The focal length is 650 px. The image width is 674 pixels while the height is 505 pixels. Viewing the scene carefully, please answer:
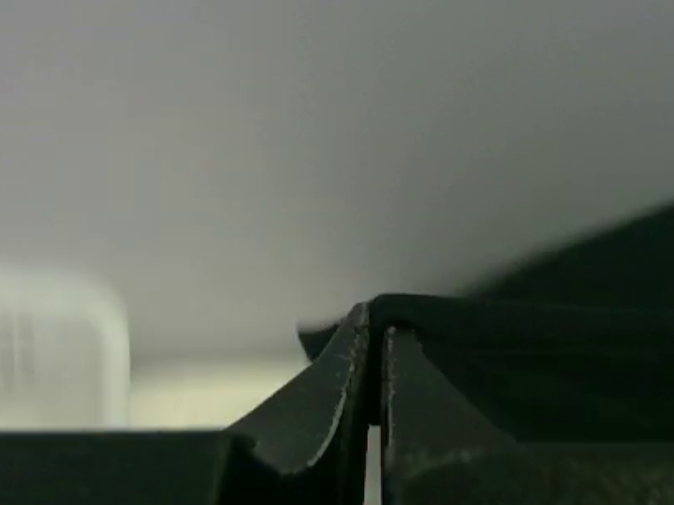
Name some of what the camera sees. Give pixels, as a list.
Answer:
- t-shirt (664, 322)

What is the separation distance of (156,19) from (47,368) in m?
0.24

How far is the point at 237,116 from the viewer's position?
0.32 metres

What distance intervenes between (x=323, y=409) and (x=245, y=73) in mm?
234

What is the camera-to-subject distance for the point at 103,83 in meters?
0.29

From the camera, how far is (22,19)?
10.34 inches

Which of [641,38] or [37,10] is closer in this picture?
[37,10]

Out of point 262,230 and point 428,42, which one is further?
point 262,230

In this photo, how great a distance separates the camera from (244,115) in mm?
317

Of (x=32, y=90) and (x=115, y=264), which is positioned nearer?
(x=32, y=90)

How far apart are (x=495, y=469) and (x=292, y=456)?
0.04 meters

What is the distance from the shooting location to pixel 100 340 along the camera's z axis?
0.37 m

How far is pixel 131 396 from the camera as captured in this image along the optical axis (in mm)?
459

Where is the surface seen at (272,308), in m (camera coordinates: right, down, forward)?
(-0.043, 0.039, 0.454)

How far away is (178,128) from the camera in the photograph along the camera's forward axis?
12.50 inches

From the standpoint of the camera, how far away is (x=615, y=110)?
0.35 m

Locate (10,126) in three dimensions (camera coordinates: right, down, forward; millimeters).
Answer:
(-144, -56, 303)

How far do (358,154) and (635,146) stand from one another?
0.18 m
